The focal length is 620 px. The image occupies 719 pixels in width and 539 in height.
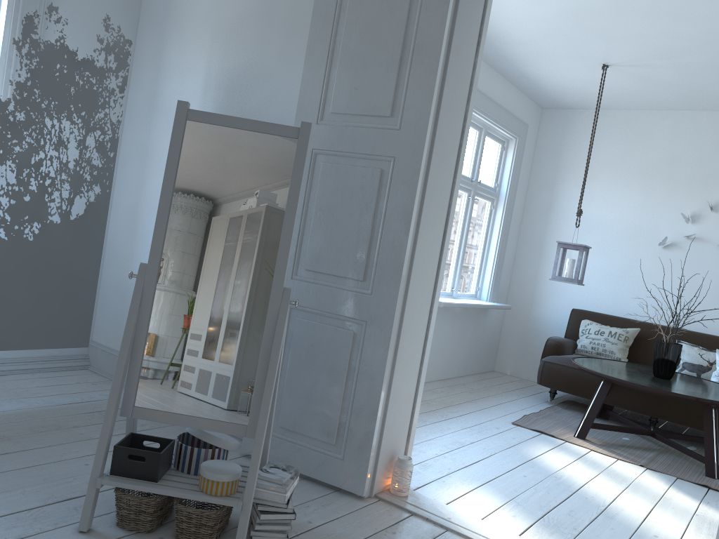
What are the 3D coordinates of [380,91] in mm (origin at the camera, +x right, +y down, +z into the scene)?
(90, -821, 2698)

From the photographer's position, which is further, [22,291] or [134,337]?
[22,291]

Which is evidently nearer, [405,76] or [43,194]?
[405,76]

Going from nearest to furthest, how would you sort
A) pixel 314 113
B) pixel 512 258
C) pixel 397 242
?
pixel 397 242 < pixel 314 113 < pixel 512 258

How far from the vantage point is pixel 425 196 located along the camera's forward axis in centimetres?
269

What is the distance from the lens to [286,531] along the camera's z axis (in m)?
2.20

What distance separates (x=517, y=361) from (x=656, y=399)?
71.0 inches

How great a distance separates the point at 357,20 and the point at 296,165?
3.08 ft

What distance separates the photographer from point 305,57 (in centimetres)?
287

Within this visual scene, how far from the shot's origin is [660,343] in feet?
14.8

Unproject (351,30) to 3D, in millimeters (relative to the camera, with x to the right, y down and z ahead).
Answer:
(-36, -1115, 2770)

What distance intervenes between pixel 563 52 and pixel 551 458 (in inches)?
120

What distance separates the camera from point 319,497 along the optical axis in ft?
8.74

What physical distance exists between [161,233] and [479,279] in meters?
4.33

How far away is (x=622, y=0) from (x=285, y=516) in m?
3.51

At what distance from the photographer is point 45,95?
307 centimetres

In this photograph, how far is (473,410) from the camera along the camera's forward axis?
472cm

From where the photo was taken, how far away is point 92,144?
386 centimetres

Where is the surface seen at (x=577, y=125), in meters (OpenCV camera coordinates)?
(2.20, -1.57, 6.29)

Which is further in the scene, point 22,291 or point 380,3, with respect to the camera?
point 22,291

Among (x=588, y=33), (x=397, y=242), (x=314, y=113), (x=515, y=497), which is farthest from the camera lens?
(x=588, y=33)

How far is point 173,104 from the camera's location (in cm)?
372

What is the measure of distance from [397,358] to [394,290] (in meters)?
0.31
